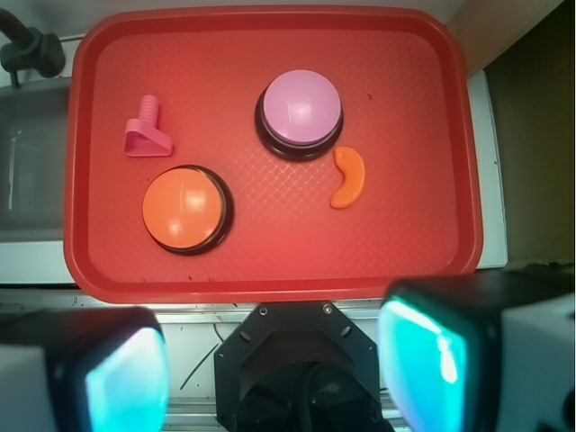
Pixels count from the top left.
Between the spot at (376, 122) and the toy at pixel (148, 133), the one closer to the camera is the toy at pixel (148, 133).
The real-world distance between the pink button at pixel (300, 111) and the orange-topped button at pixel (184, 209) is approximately thirteen centimetres.
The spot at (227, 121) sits thirty centimetres from the camera.
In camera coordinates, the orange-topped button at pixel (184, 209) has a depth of twenty-six centimetres.
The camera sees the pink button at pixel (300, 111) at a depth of twenty-six centimetres.
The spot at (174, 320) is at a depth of twenty-nine centimetres.
